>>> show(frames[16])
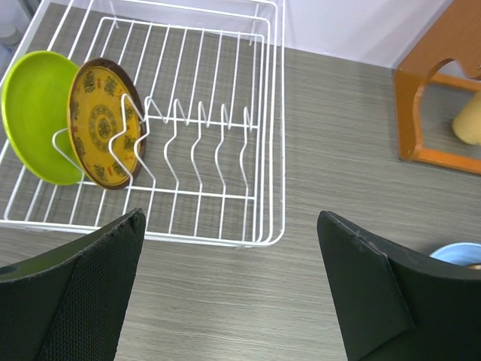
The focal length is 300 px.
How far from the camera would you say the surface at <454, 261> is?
Close to 38.7 cm.
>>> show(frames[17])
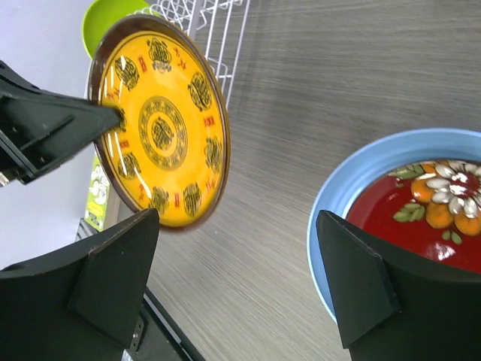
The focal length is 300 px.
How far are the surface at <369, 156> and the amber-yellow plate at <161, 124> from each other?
Around 18.3 cm, point to point.
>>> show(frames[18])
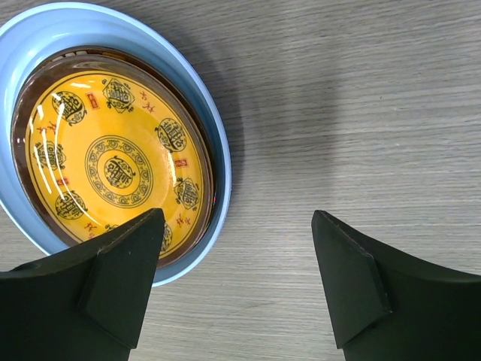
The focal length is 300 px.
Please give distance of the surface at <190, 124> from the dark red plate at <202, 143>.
~1.3 cm
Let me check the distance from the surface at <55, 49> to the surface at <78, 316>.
The distance is about 18.6 cm.
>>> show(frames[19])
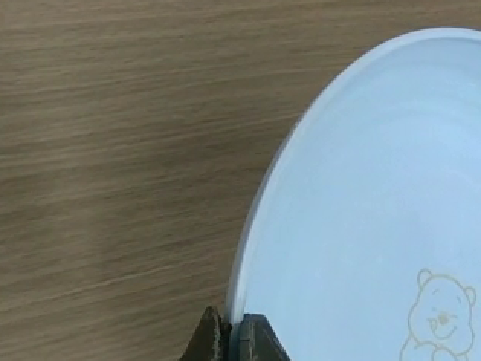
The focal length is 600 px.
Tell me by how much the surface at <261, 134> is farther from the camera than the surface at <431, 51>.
15.3 cm, approximately.
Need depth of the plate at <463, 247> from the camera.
Roughly 20.8 cm.
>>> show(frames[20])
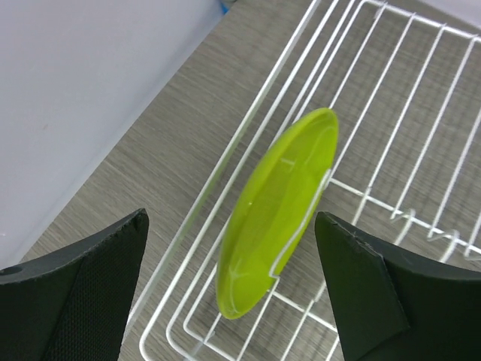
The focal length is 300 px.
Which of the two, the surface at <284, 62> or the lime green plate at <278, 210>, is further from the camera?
The more distant is the surface at <284, 62>.
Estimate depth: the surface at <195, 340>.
The camera is 25.8 cm from the surface at <195, 340>.
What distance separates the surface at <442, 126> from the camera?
27.8 cm from the camera.
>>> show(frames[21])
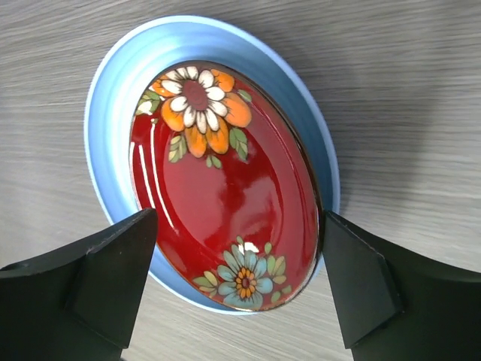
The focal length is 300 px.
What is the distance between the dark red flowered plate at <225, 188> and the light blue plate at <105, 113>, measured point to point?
Roughly 12.4 cm.
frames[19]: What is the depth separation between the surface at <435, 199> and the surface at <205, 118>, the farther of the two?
The surface at <205, 118> sits 13.2 cm further back.
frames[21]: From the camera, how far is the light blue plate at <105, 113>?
Approximately 21.8 cm.
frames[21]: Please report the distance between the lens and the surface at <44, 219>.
About 37.5 cm from the camera.
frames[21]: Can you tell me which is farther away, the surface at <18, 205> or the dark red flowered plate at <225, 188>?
I'd go with the surface at <18, 205>.
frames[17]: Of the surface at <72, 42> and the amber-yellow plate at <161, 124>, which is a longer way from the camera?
I think the surface at <72, 42>.
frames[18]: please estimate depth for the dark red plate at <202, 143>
The depth is 17.5 cm.
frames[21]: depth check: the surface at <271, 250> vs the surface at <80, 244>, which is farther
The surface at <271, 250> is deeper.
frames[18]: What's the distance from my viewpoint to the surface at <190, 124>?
Estimated at 17.3 cm.
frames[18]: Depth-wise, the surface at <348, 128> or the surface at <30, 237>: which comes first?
I'd say the surface at <348, 128>.
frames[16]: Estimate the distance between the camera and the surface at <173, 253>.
Looks like 36.7 cm.
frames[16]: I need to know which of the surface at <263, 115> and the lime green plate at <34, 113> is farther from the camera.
The surface at <263, 115> is farther.
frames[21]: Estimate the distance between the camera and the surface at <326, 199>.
It's roughly 15.3 cm from the lens.
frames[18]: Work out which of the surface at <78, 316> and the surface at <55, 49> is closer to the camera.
The surface at <78, 316>, by the look of it.
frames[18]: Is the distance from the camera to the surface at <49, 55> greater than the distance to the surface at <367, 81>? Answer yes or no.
yes
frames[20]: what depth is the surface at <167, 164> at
About 29.7 cm from the camera.
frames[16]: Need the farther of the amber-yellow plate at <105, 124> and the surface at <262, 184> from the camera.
It would be the surface at <262, 184>.
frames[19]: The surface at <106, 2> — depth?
Its depth is about 32.7 cm.
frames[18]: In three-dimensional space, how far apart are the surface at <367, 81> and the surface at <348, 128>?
Best guess: 2.8 cm.
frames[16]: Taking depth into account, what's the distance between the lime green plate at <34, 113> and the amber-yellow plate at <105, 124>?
~7.1 cm
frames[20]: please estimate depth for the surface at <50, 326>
Somewhere near 6.9 cm.
